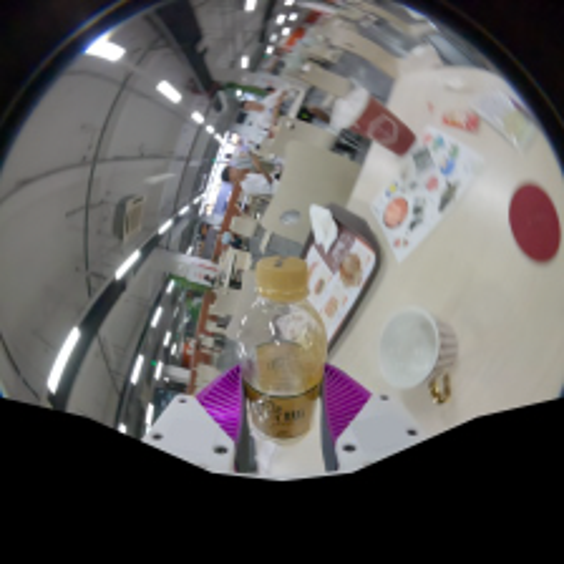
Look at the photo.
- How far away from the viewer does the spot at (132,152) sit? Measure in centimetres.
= 293.8
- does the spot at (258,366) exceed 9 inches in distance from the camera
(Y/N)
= N
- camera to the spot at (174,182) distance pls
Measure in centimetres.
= 573.6
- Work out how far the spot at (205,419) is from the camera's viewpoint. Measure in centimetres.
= 7.5
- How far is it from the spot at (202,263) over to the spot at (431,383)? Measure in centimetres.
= 687.7
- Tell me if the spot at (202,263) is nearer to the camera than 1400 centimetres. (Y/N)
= Y
